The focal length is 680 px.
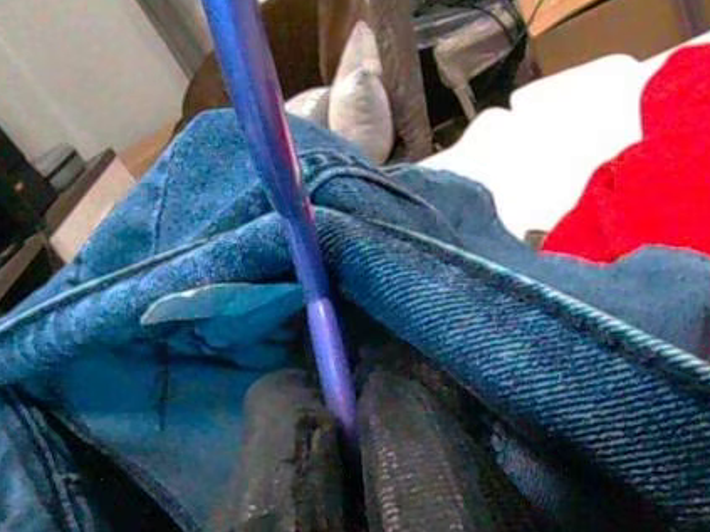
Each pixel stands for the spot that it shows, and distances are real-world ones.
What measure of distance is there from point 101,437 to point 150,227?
4.8cm

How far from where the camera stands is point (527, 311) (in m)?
0.081

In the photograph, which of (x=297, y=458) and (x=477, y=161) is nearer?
(x=297, y=458)

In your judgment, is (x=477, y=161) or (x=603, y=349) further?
(x=477, y=161)

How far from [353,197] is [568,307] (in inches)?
1.96

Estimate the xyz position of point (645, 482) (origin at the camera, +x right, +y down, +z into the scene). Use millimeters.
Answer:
(30, 22, 71)

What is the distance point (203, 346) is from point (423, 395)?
0.062 meters

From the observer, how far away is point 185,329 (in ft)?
0.406

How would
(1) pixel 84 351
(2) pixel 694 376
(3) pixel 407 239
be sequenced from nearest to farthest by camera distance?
(2) pixel 694 376
(3) pixel 407 239
(1) pixel 84 351

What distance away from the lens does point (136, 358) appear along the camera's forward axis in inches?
5.43

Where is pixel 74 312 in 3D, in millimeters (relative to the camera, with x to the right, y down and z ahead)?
(-55, 9, 130)

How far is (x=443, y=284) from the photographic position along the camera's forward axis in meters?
0.088

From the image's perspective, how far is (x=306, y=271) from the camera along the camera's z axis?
93 millimetres

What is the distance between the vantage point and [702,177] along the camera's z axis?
0.403m

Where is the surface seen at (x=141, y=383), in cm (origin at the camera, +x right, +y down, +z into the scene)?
(-4.5, 2.5, 14.0)

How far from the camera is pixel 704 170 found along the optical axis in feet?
1.338

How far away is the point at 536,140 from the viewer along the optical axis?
0.609 meters

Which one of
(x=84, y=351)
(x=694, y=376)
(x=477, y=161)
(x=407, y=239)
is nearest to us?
(x=694, y=376)

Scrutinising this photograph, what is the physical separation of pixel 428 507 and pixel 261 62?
52mm

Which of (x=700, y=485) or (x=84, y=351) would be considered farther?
(x=84, y=351)

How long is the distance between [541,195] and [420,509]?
0.499 metres

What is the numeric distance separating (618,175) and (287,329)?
0.382m

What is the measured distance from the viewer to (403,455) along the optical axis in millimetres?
68
